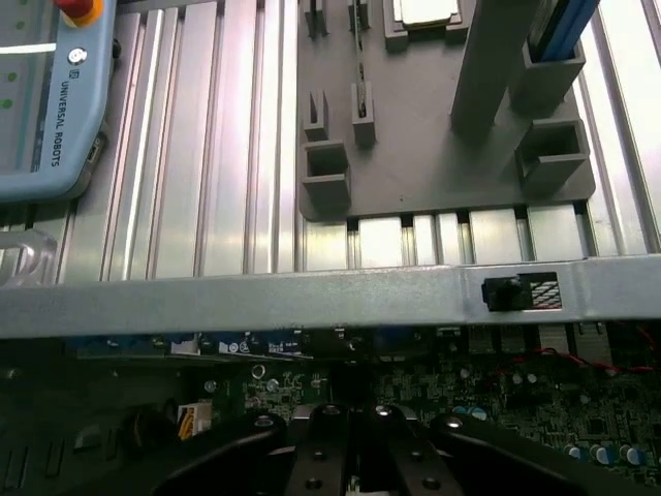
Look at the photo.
- the grey holder at <554, 149> - width: 0.045 metres
